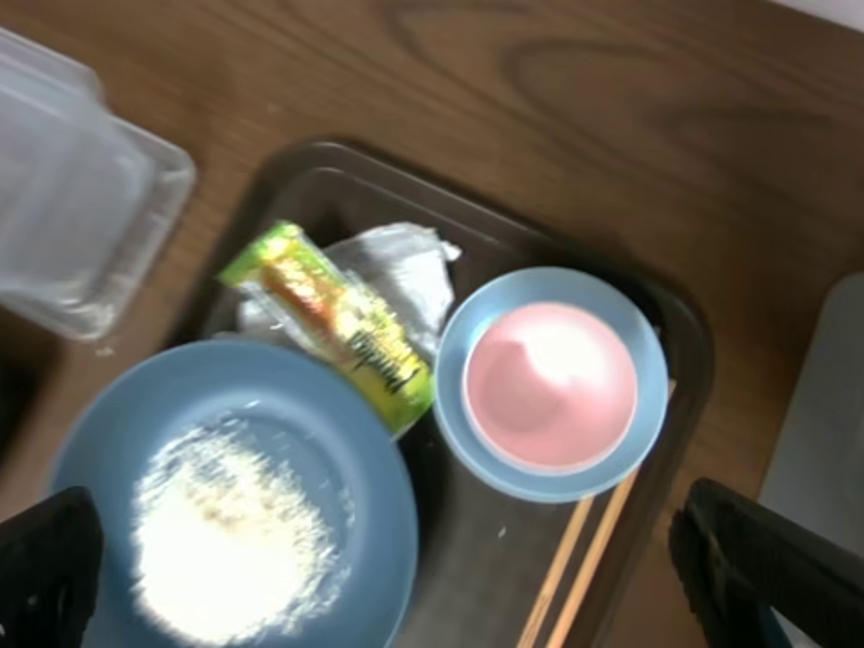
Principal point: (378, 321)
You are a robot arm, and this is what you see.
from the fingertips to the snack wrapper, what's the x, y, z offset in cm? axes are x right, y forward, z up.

(-2.7, 23.7, 4.2)

